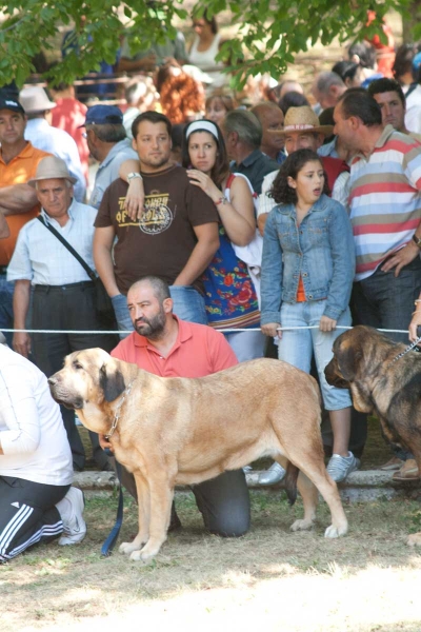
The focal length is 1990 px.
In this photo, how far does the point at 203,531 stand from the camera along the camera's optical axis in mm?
13016

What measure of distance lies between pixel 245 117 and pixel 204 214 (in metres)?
2.12

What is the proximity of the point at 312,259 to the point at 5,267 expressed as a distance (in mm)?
3608

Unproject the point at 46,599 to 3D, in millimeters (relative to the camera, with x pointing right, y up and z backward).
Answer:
(-839, -1454, -10203)

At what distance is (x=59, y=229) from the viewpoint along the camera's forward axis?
15.5m

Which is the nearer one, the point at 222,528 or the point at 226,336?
the point at 222,528

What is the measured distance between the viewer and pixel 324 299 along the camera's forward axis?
13.9 m

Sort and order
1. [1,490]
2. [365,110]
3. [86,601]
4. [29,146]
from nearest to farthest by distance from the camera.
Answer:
[86,601], [1,490], [365,110], [29,146]

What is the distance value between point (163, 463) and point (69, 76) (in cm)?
710

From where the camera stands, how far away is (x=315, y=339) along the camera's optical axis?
13.9 m

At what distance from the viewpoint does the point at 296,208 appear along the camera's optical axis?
14.0m

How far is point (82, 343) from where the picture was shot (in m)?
15.2

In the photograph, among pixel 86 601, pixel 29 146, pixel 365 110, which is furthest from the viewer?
pixel 29 146

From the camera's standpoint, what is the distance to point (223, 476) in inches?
506

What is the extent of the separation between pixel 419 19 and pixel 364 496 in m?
12.7

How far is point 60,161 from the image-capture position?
1553 centimetres

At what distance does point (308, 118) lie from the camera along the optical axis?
50.5ft

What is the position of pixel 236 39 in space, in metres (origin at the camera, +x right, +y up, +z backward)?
(0.22, 2.36, -16.97)

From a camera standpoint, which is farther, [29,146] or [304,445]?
[29,146]

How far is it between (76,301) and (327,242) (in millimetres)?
2288

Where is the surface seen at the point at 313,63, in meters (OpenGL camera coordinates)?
(1.71, 4.19, -33.09)

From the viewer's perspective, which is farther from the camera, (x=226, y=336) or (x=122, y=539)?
(x=226, y=336)

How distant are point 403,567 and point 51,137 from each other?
8.73m
